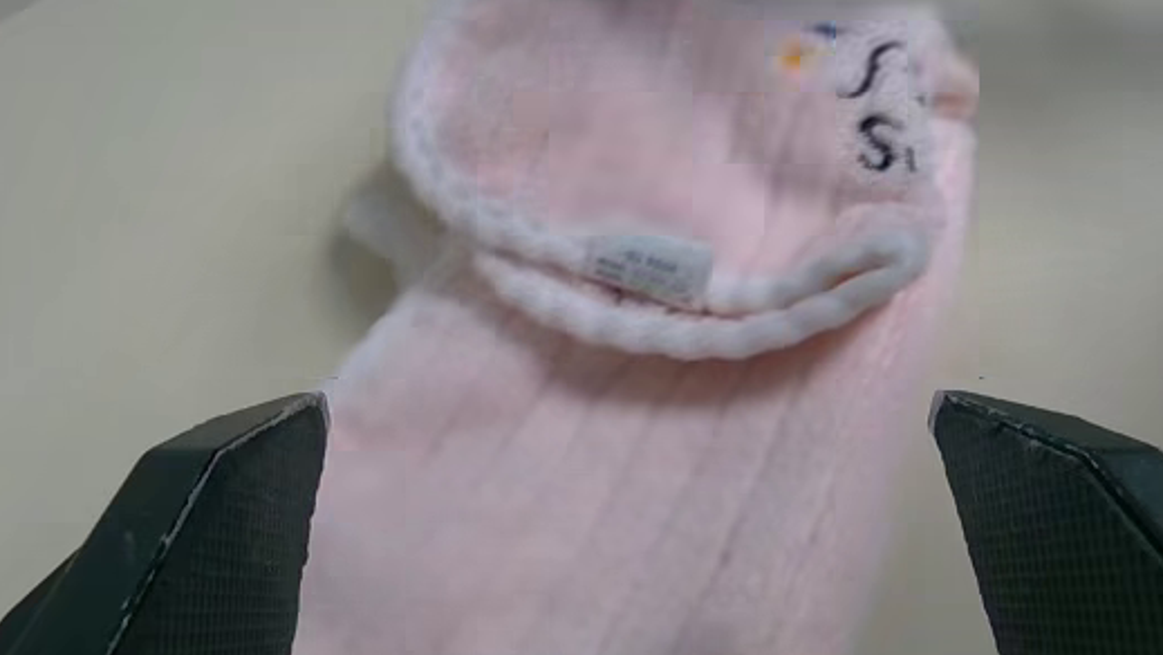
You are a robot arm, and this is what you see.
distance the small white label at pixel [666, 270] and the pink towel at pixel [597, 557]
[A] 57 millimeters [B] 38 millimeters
[A]
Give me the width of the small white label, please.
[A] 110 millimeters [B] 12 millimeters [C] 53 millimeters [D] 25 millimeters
[B]
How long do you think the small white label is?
23 millimeters
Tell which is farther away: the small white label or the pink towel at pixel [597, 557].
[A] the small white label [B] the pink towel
[A]
